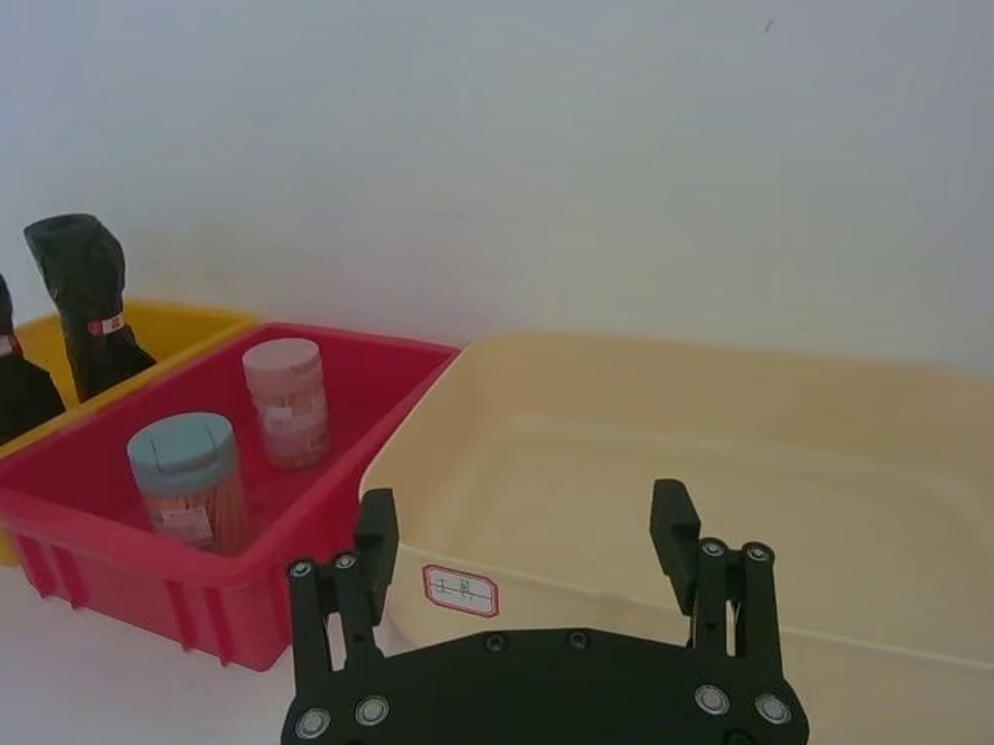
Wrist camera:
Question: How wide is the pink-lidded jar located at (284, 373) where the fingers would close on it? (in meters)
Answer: 0.045 meters

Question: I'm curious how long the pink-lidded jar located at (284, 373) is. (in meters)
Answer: 0.090 meters

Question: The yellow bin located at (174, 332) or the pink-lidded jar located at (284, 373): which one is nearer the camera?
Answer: the pink-lidded jar

